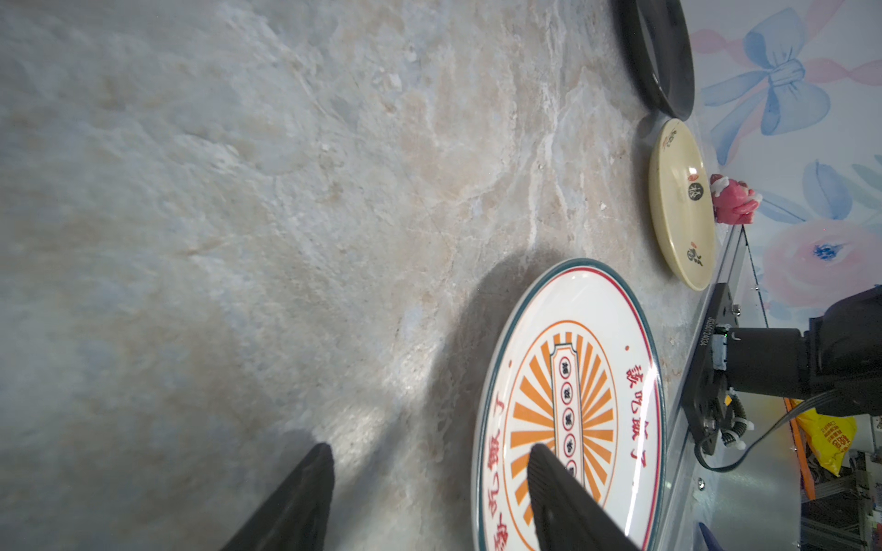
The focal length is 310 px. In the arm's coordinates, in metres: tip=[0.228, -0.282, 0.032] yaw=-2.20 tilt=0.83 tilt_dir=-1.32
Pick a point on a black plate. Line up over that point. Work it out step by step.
Black plate: at (653, 21)
Going straight down, the gripper lands at: (400, 435)
Offset right in the picture ≈ 0.267 m
Offset up in the picture ≈ 0.309 m
Picture right, in the arm's axes = (cos(yaw), sin(yaw)) = (cos(-2.20), sin(-2.20)) = (-0.589, -0.808)
Picture up, in the arm's axes = (-sin(yaw), cos(yaw)) = (0.808, -0.589)
Move = offset right · picture right + offset up · picture up = 0.267 · (-0.589, -0.808) + 0.309 · (0.808, -0.589) = (0.092, -0.398) m
Target = tip + move = (0.228, -0.282) + (0.092, -0.398) = (0.320, -0.680) m
Length of the move = √(0.092² + (-0.398)²) = 0.408 m
Already lined up (within 0.02 m)? 0.408 ≥ 0.02, so no
